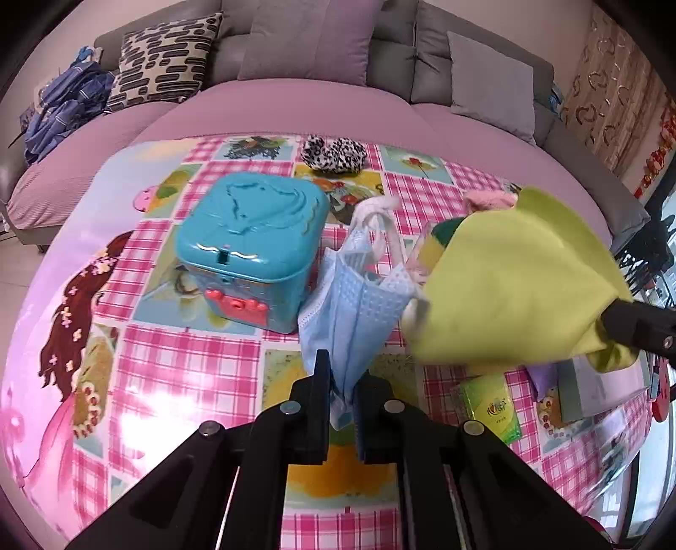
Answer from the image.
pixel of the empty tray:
no empty tray in this image
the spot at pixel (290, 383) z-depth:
174 mm
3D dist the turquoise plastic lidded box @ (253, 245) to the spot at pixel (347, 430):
133 mm
